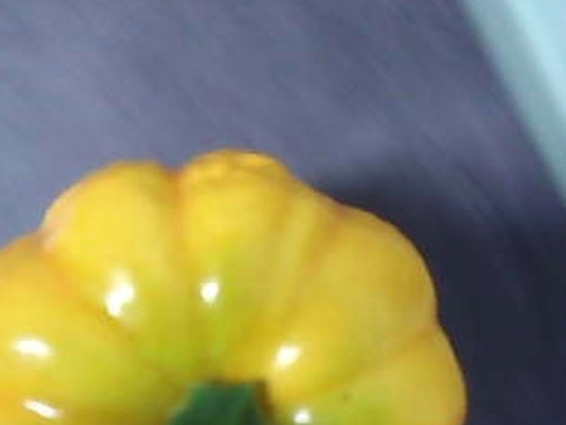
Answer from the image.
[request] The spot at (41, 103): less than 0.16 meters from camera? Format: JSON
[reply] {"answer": false}
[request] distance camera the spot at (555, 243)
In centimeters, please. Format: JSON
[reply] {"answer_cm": 22}
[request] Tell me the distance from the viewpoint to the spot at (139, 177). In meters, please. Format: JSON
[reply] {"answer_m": 0.11}
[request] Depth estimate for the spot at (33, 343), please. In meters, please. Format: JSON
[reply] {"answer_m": 0.10}
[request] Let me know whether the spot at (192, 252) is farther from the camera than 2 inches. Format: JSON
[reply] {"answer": true}
